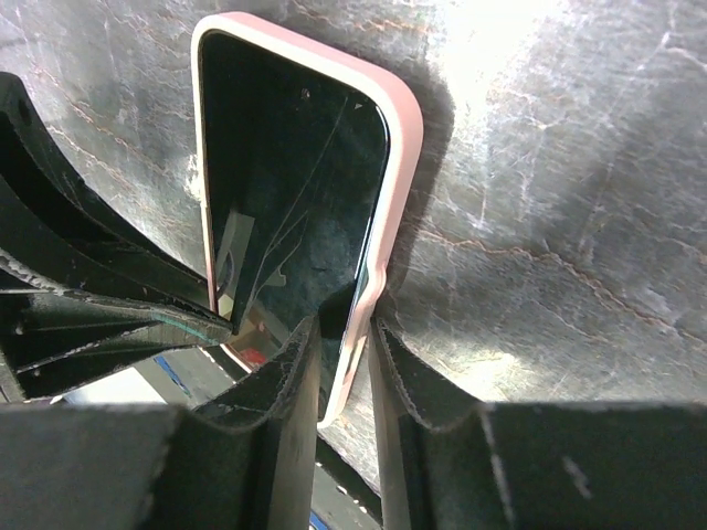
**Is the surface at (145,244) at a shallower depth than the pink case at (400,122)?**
no

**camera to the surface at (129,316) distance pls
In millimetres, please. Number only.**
158

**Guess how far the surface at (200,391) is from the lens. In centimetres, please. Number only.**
28.6

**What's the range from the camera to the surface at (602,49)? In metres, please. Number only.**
0.079

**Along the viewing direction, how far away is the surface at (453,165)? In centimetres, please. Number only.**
10.7

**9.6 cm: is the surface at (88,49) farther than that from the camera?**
yes

